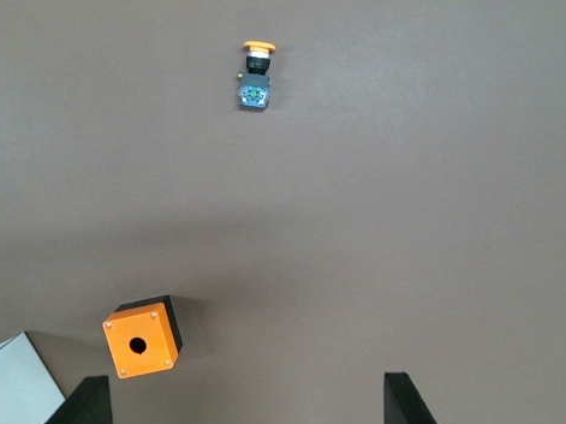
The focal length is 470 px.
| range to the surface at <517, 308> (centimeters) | 62.1 |
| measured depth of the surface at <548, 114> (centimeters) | 57.9 |
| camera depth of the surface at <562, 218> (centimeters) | 60.0 |
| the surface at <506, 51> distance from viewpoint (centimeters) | 56.8 |
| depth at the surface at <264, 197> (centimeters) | 60.0 |
